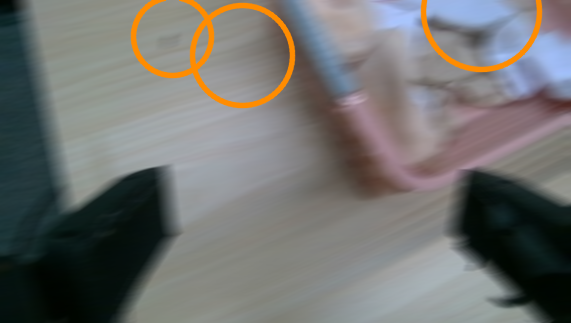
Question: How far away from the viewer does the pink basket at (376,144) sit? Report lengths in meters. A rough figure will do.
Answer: 0.15 meters, roughly.

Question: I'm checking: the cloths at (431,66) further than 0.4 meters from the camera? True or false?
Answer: False.

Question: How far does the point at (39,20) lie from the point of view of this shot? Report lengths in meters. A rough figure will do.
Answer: 0.26 meters or so.

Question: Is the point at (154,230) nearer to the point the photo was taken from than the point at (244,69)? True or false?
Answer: True.

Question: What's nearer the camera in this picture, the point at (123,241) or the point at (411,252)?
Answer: It looks like the point at (123,241) is nearer.

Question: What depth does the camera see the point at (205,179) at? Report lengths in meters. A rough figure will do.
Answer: 0.23 meters from the camera.

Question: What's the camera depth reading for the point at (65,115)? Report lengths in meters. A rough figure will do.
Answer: Looks like 0.24 meters.

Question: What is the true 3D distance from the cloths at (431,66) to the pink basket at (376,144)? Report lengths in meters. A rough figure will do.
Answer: Straight line: 0.14 meters.

